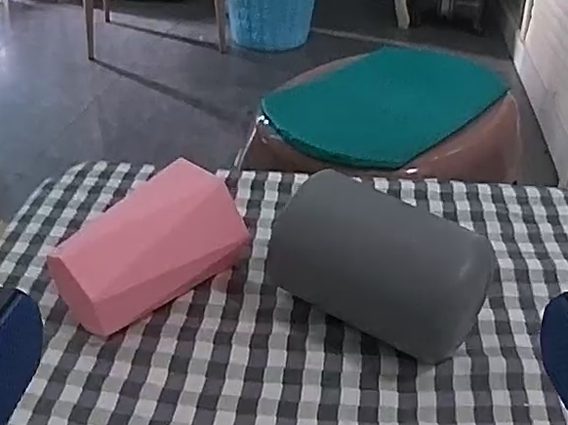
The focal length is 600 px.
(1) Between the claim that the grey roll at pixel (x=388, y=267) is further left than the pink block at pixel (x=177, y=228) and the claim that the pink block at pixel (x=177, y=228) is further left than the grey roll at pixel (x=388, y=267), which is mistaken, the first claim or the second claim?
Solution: the first claim
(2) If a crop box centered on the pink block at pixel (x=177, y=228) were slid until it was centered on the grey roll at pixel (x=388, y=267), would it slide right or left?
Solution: right
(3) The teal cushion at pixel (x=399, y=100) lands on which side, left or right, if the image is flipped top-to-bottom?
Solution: right
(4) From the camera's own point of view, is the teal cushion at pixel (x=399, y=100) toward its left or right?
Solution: right
